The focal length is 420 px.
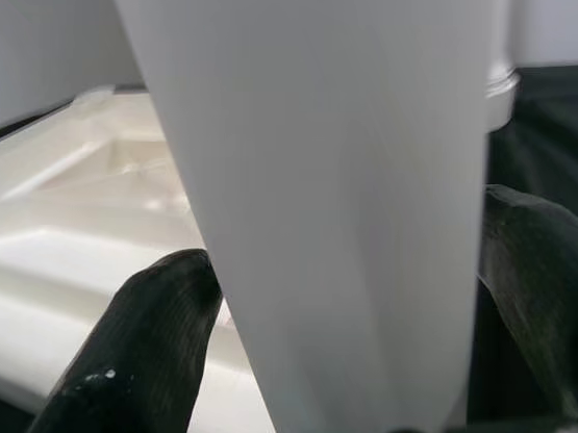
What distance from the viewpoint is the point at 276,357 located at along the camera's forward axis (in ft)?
0.232

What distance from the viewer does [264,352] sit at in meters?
0.072

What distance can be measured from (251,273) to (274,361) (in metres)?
0.018

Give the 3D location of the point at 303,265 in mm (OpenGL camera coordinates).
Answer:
(2, -7, -61)

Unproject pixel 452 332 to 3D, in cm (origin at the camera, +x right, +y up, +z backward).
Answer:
(3.0, -2.1, -7.7)

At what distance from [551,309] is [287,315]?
0.040m

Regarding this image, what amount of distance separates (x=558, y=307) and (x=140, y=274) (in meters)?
0.069

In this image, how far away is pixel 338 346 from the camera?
0.067 m

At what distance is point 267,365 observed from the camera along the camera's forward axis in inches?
2.91

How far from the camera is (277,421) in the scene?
0.285ft

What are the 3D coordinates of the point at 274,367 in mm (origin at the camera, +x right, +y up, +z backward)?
(-2, -26, -73)

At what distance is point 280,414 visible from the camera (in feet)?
0.273

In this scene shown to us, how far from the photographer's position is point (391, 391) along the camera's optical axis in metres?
0.076

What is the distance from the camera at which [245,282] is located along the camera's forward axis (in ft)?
0.213

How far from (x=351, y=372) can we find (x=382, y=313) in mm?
13

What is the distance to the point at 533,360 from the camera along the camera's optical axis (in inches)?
2.77
